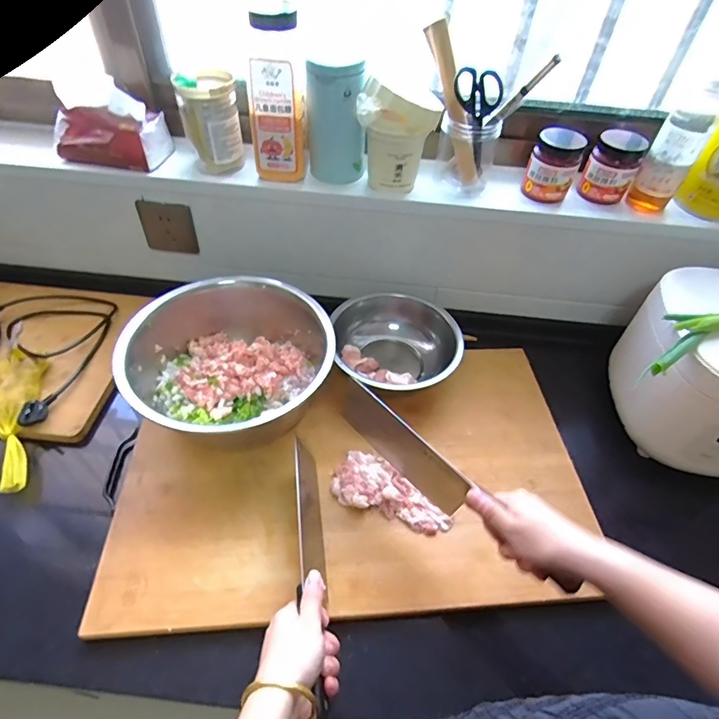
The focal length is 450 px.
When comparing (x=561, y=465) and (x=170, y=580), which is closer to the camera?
(x=170, y=580)

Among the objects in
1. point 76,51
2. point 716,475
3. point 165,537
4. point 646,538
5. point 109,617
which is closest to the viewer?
point 109,617

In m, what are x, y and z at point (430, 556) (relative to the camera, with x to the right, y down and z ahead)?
(0.084, 0.234, 0.532)

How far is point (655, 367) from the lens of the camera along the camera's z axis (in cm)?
47.8

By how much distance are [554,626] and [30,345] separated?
83.0cm

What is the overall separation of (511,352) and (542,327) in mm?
91

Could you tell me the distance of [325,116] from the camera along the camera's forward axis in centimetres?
61.5

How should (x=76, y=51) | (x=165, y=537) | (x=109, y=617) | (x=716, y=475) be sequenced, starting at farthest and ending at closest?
(x=76, y=51), (x=716, y=475), (x=165, y=537), (x=109, y=617)

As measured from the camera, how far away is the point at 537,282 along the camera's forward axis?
748 mm

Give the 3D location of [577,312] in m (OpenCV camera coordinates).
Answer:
(0.376, -0.081, 0.774)

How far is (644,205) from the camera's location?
0.660 m

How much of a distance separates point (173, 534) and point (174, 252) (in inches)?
18.50

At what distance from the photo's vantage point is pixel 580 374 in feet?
2.584

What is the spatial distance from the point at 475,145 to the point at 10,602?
31.85 inches

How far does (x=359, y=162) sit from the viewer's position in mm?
665

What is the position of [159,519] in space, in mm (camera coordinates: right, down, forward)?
(-242, 193, 542)

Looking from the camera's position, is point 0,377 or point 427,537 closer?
point 427,537

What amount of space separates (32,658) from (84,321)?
1.605 ft

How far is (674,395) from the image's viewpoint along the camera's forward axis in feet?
1.781

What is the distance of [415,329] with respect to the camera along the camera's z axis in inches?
28.63

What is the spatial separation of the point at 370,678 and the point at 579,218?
25.51 inches

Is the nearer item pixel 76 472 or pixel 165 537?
pixel 165 537

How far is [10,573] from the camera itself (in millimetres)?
531
